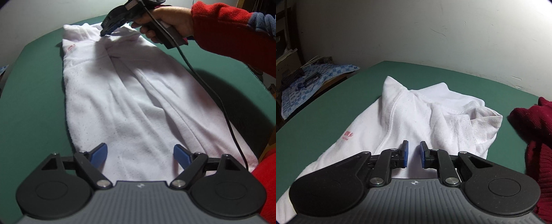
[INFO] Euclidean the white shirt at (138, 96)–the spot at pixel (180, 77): 88 mm
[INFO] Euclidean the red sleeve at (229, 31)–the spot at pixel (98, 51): 263 mm
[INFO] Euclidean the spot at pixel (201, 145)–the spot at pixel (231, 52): 173 mm
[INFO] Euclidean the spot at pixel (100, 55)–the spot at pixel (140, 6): 131 mm
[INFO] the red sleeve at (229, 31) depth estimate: 139 mm
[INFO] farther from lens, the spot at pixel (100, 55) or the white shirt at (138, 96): The spot at pixel (100, 55)
